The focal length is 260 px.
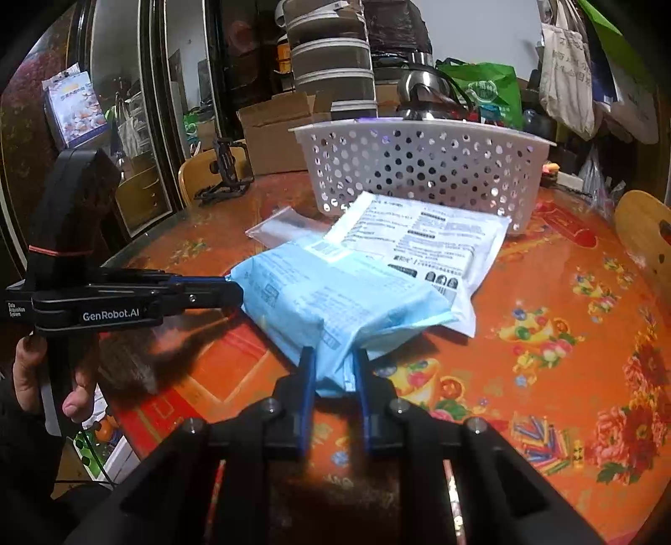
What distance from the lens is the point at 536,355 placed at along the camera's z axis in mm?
132

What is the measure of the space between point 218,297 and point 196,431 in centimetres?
11.6

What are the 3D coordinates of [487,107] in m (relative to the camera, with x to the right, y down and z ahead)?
(0.643, -0.750, 0.730)

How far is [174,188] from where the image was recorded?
79.0cm

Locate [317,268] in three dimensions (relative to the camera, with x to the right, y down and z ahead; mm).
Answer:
(-10, -12, 158)

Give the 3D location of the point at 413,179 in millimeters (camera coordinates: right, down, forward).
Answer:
(83, -112, 241)

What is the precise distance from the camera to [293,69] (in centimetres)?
55.3

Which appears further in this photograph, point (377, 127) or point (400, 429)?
point (377, 127)

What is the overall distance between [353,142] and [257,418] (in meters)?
0.26

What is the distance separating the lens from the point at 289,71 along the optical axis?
94.8cm

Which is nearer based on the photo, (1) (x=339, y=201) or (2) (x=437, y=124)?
(2) (x=437, y=124)

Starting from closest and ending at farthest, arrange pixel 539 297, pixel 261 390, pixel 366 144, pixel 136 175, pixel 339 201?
pixel 261 390, pixel 539 297, pixel 366 144, pixel 339 201, pixel 136 175

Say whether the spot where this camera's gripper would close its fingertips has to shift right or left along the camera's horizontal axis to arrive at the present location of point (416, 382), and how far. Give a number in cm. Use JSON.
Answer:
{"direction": "right", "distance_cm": 4.7}

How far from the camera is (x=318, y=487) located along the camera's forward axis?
9.7 centimetres

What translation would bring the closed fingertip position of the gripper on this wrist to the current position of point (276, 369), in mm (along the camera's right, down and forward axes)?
(-38, 16, 29)

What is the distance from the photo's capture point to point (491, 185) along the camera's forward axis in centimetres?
21.2

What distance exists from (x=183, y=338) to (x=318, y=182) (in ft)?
0.73

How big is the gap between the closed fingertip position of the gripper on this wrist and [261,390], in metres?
0.06

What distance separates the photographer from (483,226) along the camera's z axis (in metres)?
0.18

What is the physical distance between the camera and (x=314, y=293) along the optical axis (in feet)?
0.45

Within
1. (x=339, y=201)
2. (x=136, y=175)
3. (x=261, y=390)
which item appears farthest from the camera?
(x=136, y=175)

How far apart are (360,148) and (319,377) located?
227 millimetres

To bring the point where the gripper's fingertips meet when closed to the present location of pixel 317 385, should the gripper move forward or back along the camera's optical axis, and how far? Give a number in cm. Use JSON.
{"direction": "back", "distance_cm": 1.9}

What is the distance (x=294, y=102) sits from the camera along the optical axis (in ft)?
1.54

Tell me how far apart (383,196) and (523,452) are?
251mm

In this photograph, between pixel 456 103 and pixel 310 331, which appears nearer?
pixel 310 331

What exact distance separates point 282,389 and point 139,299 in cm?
9.0
